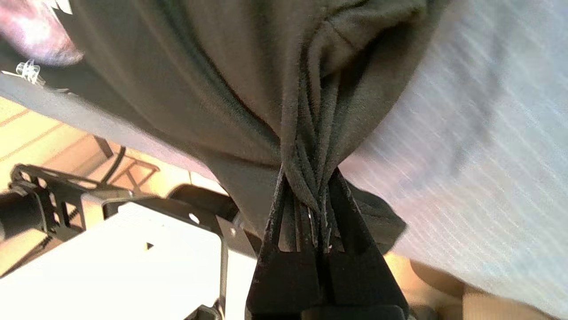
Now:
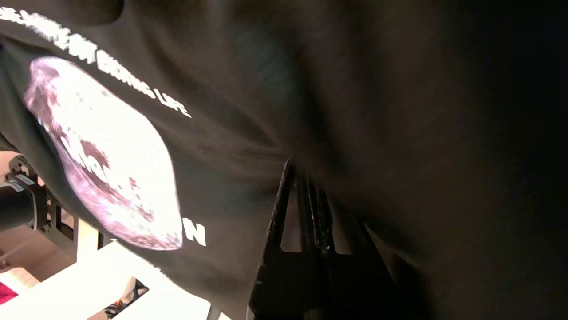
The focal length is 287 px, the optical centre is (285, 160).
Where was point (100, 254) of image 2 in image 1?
[108, 220]
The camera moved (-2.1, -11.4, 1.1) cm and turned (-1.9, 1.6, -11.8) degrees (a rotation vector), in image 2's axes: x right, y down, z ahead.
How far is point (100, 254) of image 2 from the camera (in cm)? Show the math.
Same point in image 1: (108, 220)
Lens distortion: small
Corrected for the turn = (108, 220) rotated by (1.9, -1.6, 11.8) degrees = (90, 173)
Parallax in y = 173 - 254 = -81 px
Pixels from centre = 173 - 160 = 13 px
Depth = (focal length * move down - pixels from centre * move ahead) / parallax = (287 * (-11.4) - 13 * 1.1) / (-81) = (-3271.8 - 14.3) / (-81) = -3286.1 / (-81) = 40.6 cm
